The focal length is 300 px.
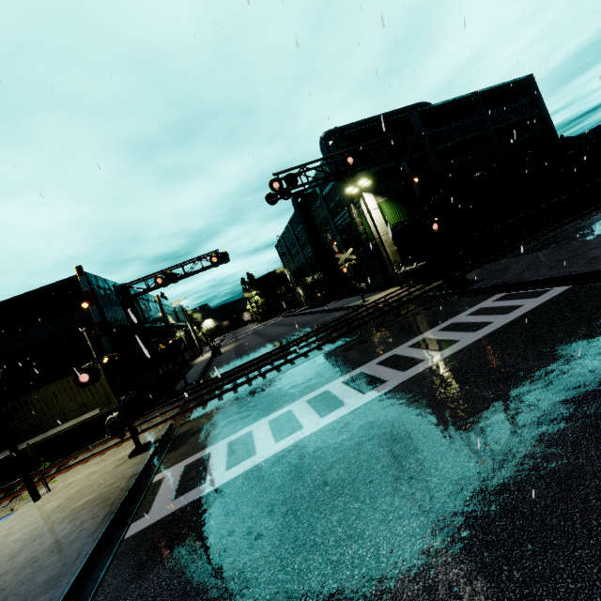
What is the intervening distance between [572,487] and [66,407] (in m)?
22.0

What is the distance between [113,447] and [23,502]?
3.44m

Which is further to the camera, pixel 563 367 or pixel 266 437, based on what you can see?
pixel 266 437

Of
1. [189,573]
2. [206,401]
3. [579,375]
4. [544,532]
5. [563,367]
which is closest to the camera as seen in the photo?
[544,532]

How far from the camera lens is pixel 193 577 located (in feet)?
15.4

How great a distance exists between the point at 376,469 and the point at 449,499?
144cm

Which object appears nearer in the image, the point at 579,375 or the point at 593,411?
the point at 593,411

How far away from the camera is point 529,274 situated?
12570 mm

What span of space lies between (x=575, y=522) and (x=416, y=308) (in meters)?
14.3

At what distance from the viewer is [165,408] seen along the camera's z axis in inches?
715

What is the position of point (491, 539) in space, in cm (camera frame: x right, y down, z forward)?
(215, 269, 338)

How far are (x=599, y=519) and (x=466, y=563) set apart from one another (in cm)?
144

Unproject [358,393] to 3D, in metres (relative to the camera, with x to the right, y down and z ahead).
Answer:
(1.70, 2.75, 8.85)

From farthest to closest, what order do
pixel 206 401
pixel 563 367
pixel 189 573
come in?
pixel 206 401
pixel 563 367
pixel 189 573

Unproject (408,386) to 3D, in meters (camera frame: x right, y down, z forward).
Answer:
(2.84, 2.27, 7.95)

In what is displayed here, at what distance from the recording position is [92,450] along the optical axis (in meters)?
15.6

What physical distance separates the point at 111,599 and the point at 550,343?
32.8ft

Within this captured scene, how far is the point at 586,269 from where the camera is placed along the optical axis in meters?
10.1

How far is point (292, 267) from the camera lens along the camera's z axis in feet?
200

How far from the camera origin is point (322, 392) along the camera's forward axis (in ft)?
33.4

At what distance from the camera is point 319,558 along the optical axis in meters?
4.08

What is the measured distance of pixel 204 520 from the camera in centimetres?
602

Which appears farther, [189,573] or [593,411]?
[189,573]
